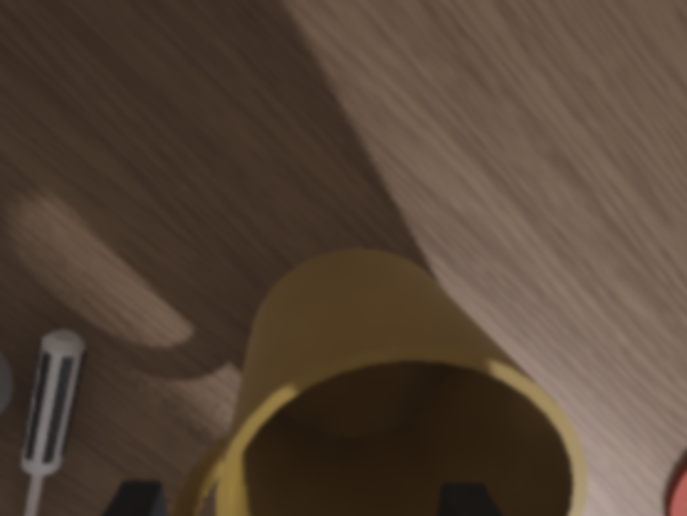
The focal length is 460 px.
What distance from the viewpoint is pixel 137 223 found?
0.545ft

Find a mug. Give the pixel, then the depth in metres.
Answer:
[371, 448], 0.184 metres

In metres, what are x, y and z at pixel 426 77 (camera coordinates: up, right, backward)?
(0.058, 0.026, -0.166)

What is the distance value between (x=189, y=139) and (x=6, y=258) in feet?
0.279

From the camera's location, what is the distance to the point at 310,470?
163 millimetres

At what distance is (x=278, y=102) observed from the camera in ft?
0.533

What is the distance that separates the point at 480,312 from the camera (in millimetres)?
189

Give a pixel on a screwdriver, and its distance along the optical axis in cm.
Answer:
(48,418), 16.4 cm

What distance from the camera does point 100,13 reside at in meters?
0.150

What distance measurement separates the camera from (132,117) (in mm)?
158

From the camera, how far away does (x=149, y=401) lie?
183 millimetres

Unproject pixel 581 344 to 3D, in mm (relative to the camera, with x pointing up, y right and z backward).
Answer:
(-37, 95, -196)

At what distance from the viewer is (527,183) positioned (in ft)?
0.585
